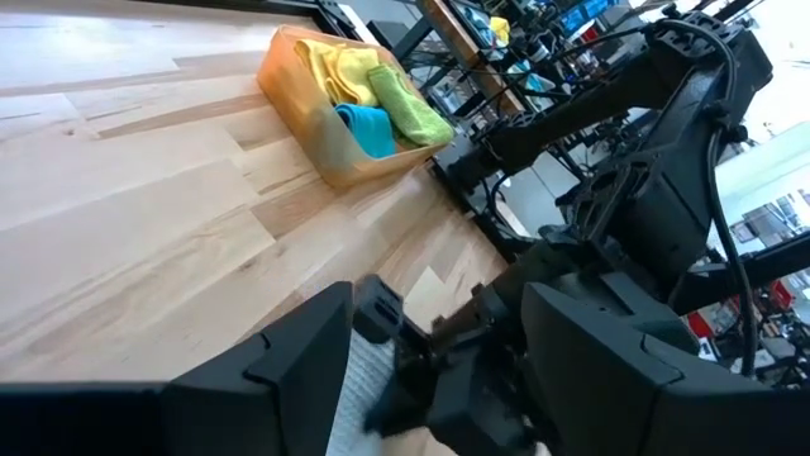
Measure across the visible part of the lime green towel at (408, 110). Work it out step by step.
True size ≈ 13.9 cm
Opposite edges: (370, 69), (439, 144)
Apparent size = sqrt((439 - 370)^2 + (144 - 69)^2) = 102 px
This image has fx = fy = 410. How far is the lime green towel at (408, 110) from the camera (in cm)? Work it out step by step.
Depth = focal length * true size / apparent size = 410 * 13.9 / 102 = 55.9 cm
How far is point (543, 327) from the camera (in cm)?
9.3
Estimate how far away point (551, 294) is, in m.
0.097
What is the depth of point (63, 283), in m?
0.243
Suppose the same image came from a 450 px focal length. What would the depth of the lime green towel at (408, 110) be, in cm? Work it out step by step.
Depth = focal length * true size / apparent size = 450 * 13.9 / 102 = 61.3 cm
